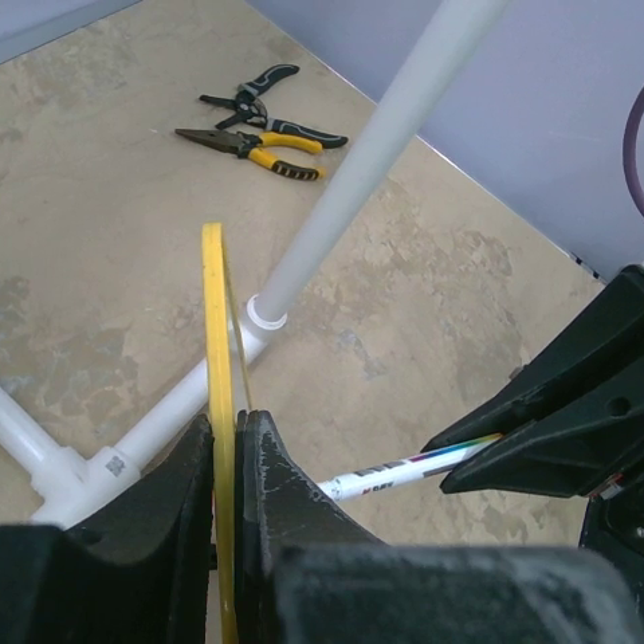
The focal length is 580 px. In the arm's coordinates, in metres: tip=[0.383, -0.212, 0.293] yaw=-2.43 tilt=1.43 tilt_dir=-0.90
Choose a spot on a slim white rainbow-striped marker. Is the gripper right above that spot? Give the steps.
Slim white rainbow-striped marker: pixel (431, 463)
Where the gripper would land: (114, 587)
Gap right in the picture ≈ 0.111 m
Gap up in the picture ≈ 0.027 m
Picture right, in the arm's axes = (cos(yaw), sin(yaw)) = (cos(-2.43), sin(-2.43)) = (-0.757, -0.653)
Picture up, in the arm's axes = (-sin(yaw), cos(yaw)) = (0.653, -0.757)
Move = gap right × picture right + gap up × picture up = 0.111 × (-0.757, -0.653) + 0.027 × (0.653, -0.757) = (-0.066, -0.093) m
Target = tip + move = (0.383, -0.212) + (-0.066, -0.093) = (0.317, -0.305) m
Distance to move = √((-0.066)² + (-0.093)²) = 0.114 m
Lined up (within 0.02 m)? 0.114 ≥ 0.02, so no
